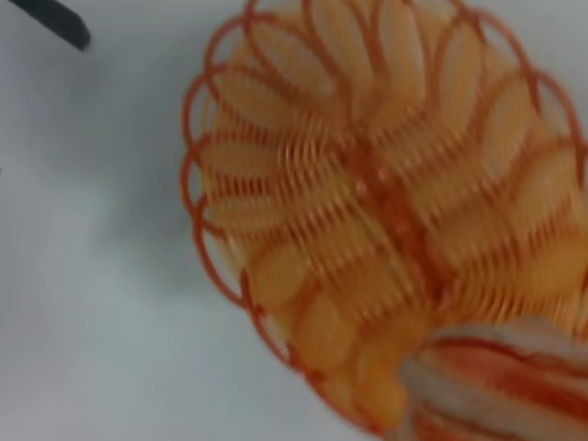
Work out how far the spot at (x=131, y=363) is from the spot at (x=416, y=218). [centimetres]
14.1 cm.
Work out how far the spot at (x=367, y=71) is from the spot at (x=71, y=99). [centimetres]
15.1 cm.
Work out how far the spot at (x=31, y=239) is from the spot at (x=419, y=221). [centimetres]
18.6 cm.
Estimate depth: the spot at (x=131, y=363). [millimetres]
333 mm.
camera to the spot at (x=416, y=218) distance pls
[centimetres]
29.3 cm.
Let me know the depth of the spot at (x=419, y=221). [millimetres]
293 mm.
